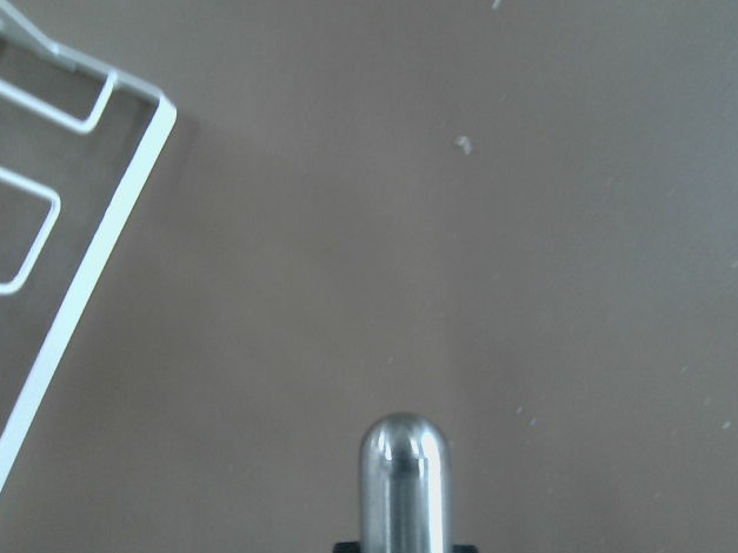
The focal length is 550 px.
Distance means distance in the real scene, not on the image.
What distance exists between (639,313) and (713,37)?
0.414 feet

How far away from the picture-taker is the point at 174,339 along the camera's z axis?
23.6 centimetres

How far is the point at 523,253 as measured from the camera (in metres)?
0.232

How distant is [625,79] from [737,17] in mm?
57

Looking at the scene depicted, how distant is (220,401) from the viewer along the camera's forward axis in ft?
0.760

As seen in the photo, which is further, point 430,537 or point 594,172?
point 594,172

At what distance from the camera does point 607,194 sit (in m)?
0.233

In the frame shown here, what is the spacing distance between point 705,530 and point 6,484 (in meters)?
0.290

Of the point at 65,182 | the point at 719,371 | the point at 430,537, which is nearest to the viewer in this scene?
the point at 430,537

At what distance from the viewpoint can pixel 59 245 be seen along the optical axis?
9.54 inches

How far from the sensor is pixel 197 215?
0.241 meters

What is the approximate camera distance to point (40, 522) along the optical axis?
22.9 centimetres

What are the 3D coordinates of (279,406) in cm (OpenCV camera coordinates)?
(-3.8, 5.5, 23.0)

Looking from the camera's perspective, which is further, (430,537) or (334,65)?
(334,65)

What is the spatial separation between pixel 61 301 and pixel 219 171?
9.0 cm

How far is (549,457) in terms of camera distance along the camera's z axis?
22.2 cm

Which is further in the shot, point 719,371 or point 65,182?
point 65,182

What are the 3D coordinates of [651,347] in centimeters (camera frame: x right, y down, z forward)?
(11.6, 2.9, 22.5)

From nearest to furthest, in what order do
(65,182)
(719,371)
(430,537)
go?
1. (430,537)
2. (719,371)
3. (65,182)

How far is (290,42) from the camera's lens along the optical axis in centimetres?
24.8

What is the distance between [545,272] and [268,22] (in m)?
0.166

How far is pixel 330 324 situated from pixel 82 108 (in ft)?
0.490

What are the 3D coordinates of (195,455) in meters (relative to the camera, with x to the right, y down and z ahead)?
(-0.073, 0.076, 0.229)
